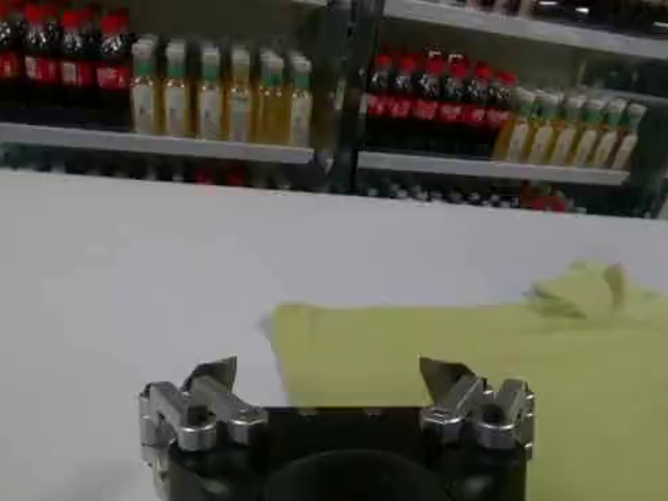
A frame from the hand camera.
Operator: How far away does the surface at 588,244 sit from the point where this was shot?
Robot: 64.7 centimetres
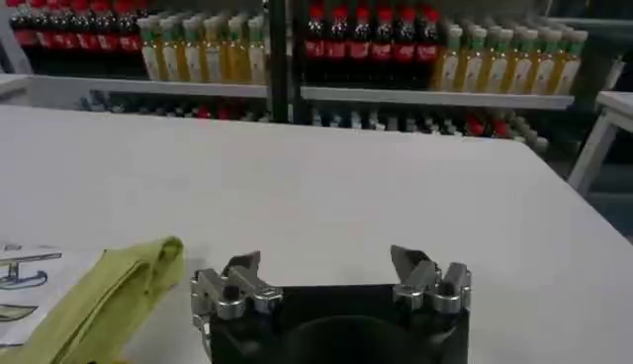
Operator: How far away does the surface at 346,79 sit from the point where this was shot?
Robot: 109.9 centimetres
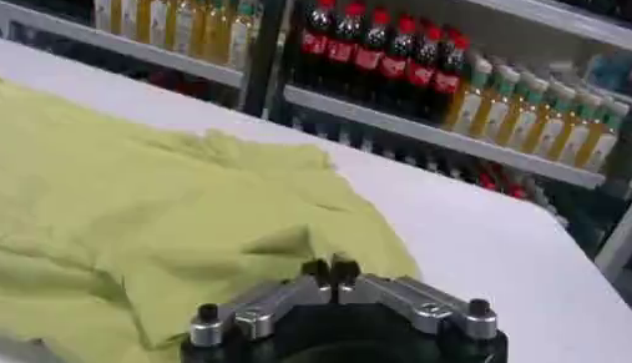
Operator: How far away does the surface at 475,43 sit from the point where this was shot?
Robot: 129.5 centimetres
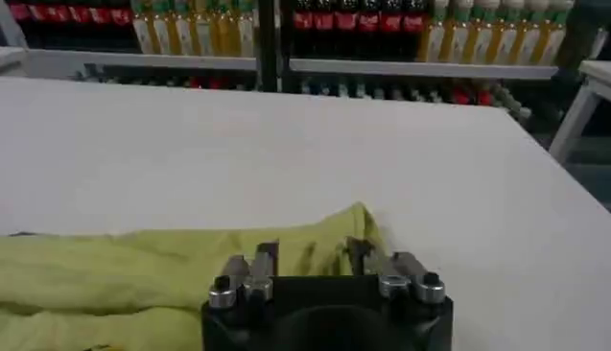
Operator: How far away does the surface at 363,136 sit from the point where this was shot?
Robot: 48.9 centimetres
